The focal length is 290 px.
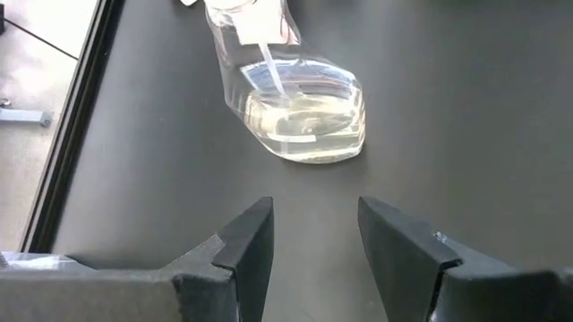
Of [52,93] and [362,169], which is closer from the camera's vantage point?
[362,169]

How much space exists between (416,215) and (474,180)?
0.064 m

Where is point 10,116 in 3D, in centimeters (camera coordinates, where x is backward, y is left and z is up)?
(-164.4, 159.5, 27.1)

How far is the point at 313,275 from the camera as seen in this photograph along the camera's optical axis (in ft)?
0.943

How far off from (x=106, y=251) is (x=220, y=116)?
0.219 m

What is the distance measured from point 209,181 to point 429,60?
0.286m

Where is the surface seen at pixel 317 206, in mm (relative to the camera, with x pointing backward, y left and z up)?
(-306, -30, -44)

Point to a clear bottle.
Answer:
[300,107]

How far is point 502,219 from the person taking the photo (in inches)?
10.24

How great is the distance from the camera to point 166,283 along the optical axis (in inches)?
1.36

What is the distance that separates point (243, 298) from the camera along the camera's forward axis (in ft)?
0.217

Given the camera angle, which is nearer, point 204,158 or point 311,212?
point 311,212

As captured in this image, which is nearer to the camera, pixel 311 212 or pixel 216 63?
pixel 311 212

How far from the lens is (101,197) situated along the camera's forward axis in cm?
37.9

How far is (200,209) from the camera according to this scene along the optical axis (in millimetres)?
339

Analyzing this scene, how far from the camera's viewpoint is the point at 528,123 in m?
0.277

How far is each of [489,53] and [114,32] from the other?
1.746ft

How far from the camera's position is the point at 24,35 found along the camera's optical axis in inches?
81.01
